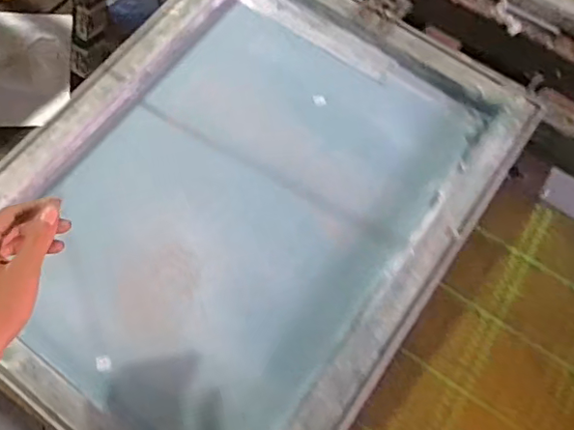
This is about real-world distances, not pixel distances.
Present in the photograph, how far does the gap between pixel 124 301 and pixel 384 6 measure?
567mm

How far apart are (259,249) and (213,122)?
0.181m

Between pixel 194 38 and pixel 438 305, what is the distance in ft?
1.568

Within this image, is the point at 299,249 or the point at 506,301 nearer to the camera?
the point at 299,249

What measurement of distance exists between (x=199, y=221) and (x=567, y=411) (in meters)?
0.482

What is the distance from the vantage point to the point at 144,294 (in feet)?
2.022

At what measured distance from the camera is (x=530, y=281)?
781 millimetres

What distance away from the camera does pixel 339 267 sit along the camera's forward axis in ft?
2.245

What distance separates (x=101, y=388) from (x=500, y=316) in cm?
48.4

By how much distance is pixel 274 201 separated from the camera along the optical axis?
0.705m

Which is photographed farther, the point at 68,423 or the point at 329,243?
the point at 329,243

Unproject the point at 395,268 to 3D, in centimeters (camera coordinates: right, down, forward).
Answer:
(12.0, 6.3, 69.2)

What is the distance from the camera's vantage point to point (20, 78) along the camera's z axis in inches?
62.04

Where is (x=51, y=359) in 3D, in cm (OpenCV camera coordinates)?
(-25.5, 15.9, 56.3)

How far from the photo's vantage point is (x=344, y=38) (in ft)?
2.749

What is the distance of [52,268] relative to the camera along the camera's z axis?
1.973 feet

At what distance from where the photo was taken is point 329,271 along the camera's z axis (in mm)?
680

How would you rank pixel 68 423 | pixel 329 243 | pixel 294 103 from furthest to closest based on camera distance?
pixel 294 103, pixel 329 243, pixel 68 423

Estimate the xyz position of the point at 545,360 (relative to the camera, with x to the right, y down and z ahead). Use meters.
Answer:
(0.296, 0.174, 0.739)

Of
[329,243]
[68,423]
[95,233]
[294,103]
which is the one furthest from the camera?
[294,103]

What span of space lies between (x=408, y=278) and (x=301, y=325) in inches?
5.27

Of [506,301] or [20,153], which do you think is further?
[506,301]

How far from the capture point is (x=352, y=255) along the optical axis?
0.696 m
